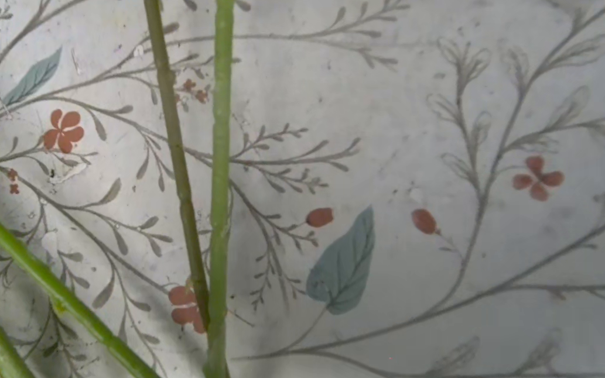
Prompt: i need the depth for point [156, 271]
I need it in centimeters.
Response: The depth of point [156, 271] is 12.8 centimeters.

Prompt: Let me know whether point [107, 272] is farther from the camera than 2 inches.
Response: Yes

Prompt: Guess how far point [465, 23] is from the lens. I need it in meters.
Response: From the viewpoint of this photo, point [465, 23] is 0.144 meters away.

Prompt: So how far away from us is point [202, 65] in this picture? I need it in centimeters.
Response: Relative to the camera, point [202, 65] sits at a depth of 13.3 centimeters.

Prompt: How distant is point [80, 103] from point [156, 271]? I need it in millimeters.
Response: Measured in 3D, the distance from point [156, 271] to point [80, 103] is 63 millimeters.

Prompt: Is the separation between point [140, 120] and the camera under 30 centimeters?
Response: Yes

